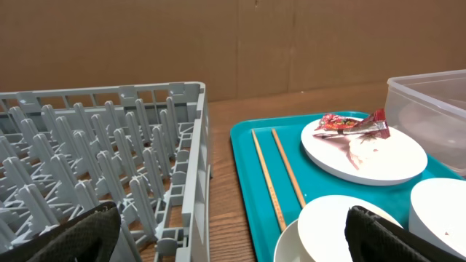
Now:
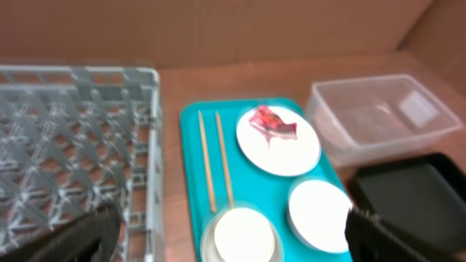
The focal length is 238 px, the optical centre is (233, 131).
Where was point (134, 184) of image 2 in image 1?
[172, 196]
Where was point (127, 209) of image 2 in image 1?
[162, 223]
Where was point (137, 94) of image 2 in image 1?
[183, 115]
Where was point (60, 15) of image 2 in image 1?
[119, 49]
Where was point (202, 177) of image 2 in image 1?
[263, 190]
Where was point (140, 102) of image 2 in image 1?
[185, 123]
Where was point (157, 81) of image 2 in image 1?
[204, 90]
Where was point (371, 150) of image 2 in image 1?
out of view
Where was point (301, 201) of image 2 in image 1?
[428, 211]
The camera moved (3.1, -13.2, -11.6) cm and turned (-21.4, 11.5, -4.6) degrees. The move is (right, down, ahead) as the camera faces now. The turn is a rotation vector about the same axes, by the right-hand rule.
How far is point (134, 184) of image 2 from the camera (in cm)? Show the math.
Match in image 1: (172, 196)
Lens distortion: small
Without the rotation = (172, 196) rotated by (21.4, -11.5, 4.6) degrees = (118, 99)
Parallax in y = 99 - 184 = -85 px
Pixels from centre = 99 - 131 = -32 px
Depth = (focal length * move down - pixels from centre * move ahead) / parallax = (238 * (-13.2) - (-32) * (-11.6)) / (-85) = (-3141.6 - 371.2) / (-85) = -3512.8 / (-85) = 41.3 cm
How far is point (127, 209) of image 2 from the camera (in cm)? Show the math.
Match in image 1: (162, 223)
Lens distortion: small
Without the rotation = (162, 223) rotated by (21.4, -11.5, 4.6) degrees = (109, 125)
Parallax in y = 125 - 209 = -84 px
Pixels from centre = 125 - 131 = -6 px
Depth = (focal length * move down - pixels from centre * move ahead) / parallax = (238 * (-13.2) - (-6) * (-11.6)) / (-84) = (-3141.6 - 69.6) / (-84) = -3211.2 / (-84) = 38.2 cm
